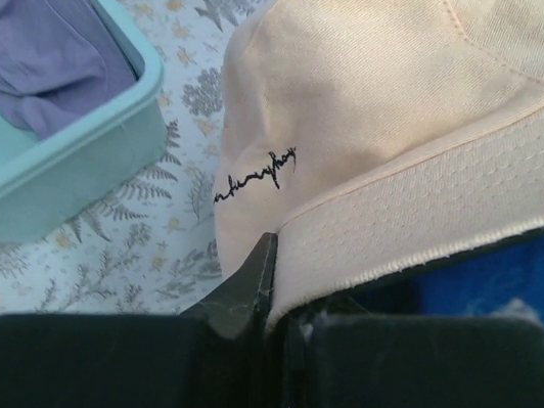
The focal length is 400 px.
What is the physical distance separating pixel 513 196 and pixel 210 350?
0.072 m

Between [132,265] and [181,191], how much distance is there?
0.284 ft

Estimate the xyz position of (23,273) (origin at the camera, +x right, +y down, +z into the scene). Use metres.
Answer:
(-0.237, 0.066, 0.387)

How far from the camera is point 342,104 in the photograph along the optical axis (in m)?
0.126

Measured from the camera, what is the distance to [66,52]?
1.306 feet

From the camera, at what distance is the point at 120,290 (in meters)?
0.385

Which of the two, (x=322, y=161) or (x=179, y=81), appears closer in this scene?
(x=322, y=161)

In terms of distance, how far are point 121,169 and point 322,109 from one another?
295 millimetres

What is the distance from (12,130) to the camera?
1.398ft

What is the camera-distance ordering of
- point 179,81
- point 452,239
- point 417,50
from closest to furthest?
point 452,239 → point 417,50 → point 179,81

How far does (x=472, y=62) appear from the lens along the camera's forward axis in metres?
0.125

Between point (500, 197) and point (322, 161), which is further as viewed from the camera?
point (322, 161)

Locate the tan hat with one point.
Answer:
(409,76)

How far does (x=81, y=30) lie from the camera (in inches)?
14.97

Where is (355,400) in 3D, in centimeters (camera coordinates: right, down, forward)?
(0.6, 1.5, 3.0)

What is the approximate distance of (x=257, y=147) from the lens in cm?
14.8

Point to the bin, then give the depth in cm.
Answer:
(82, 137), 27.5 cm

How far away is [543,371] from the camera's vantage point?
0.031 meters

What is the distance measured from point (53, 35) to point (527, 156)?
447 mm
